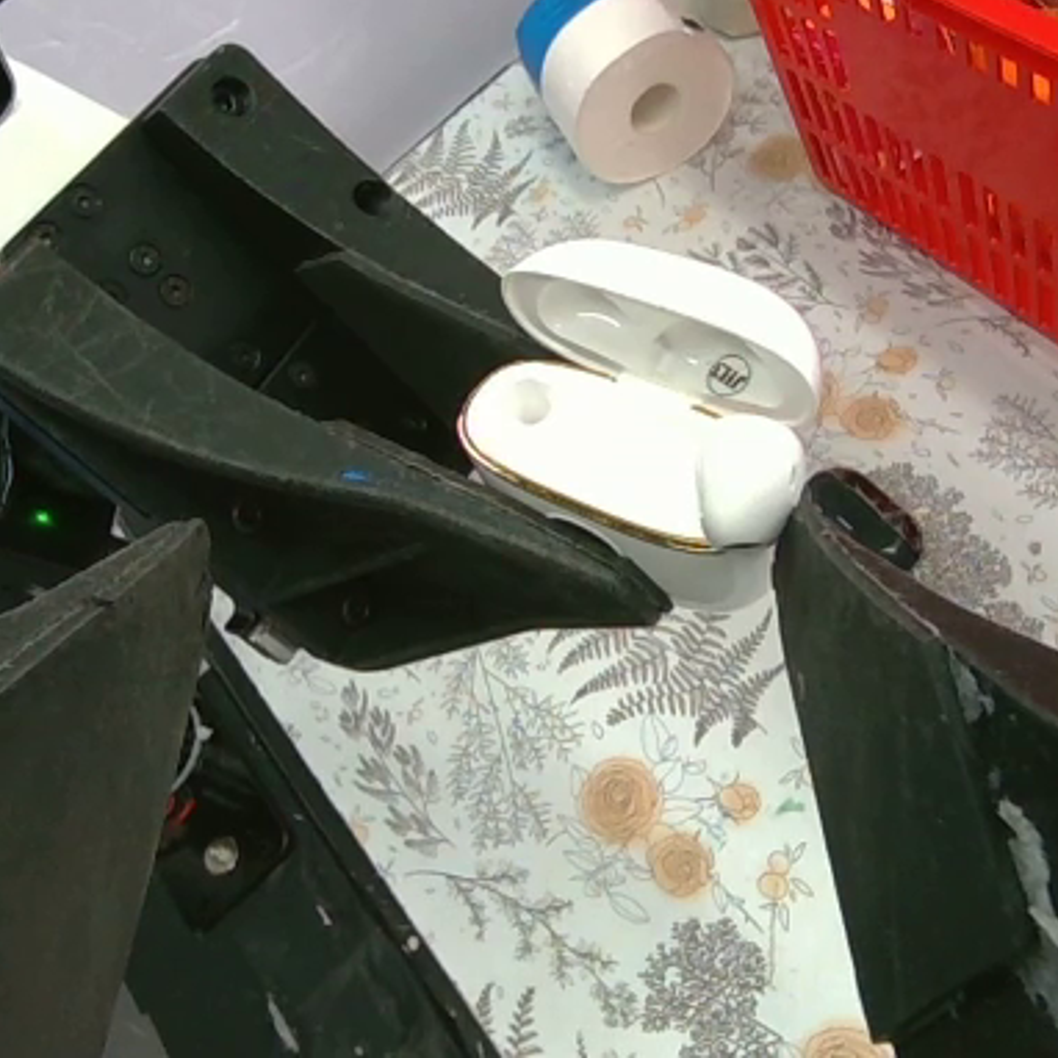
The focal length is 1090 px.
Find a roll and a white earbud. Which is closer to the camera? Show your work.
Roll: pixel (632, 81), depth ≈ 66.3 cm
White earbud: pixel (751, 455), depth ≈ 15.3 cm
Compare the depths: 15.3 < 66.3
Closer: white earbud
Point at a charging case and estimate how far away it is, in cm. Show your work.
Location: (677, 344)
Edge pixels: (603, 539), (689, 258)
Size in pixels = sqrt((689 - 603)^2 + (539 - 258)^2) = 294 px
Physical size ≈ 4.3 cm
Depth = focal length * physical size / size in pixels = 1090 * 4.3 / 294 = 15.9 cm
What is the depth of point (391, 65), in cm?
84.4
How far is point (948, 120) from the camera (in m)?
0.48
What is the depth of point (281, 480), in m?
0.17
